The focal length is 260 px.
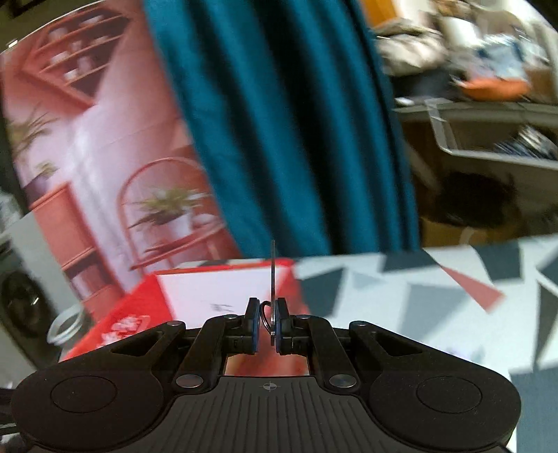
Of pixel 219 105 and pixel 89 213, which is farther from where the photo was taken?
pixel 89 213

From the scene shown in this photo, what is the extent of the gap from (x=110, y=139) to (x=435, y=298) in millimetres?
1112

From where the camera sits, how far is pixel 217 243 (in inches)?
44.90

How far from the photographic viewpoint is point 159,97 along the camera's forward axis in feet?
2.900

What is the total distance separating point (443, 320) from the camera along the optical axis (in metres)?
0.272

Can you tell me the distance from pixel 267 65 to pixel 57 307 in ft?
7.335

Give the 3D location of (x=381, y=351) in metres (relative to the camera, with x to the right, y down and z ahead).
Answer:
(0.033, 0.031, 0.066)

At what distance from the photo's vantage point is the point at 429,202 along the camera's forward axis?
82.0 centimetres

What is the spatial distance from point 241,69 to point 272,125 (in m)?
0.119

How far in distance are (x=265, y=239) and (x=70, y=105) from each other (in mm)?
954

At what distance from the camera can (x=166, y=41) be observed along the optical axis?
0.374 m

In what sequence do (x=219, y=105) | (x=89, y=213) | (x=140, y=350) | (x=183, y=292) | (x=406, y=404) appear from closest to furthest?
(x=406, y=404), (x=140, y=350), (x=183, y=292), (x=219, y=105), (x=89, y=213)

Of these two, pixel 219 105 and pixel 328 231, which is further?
pixel 328 231

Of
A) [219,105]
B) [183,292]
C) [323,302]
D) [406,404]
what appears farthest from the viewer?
[219,105]

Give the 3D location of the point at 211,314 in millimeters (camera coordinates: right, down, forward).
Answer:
(-76, 101, 353)

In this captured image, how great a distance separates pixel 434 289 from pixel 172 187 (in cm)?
97.0

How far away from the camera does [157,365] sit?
62 mm

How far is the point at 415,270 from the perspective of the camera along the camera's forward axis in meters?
0.385

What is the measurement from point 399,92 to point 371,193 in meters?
0.307

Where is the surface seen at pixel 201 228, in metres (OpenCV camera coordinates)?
(-0.276, -0.064, 1.093)

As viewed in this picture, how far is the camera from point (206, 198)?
1078 millimetres

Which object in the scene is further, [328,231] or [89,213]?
[89,213]

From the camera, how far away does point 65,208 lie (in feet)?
2.605
